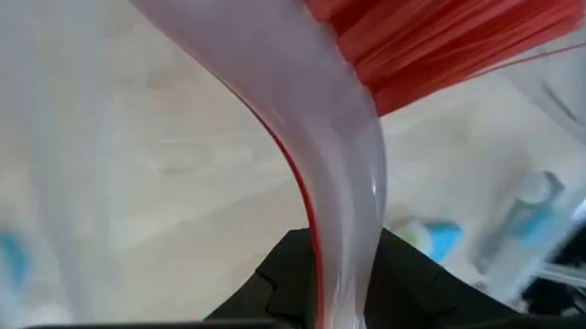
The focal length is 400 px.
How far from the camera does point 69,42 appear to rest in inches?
7.19

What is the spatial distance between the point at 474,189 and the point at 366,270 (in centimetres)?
40.6

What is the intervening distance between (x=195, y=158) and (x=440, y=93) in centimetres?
19.3

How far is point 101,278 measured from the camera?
11.75 inches

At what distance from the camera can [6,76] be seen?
7.15 inches

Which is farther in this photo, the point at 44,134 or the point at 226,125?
the point at 226,125

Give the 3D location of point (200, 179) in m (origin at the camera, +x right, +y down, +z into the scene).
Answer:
(-0.063, 0.010, 0.272)

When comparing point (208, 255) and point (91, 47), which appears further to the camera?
point (208, 255)

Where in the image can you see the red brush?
[437, 14]

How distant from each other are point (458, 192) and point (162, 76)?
345mm

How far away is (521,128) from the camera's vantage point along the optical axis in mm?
393

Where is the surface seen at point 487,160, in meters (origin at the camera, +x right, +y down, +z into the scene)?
(0.202, -0.004, 0.411)

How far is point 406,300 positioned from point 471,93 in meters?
0.302

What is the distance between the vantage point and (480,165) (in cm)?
41.4

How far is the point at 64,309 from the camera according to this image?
307mm

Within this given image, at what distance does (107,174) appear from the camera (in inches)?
9.43

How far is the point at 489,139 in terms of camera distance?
386 mm

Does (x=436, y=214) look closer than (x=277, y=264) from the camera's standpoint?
No
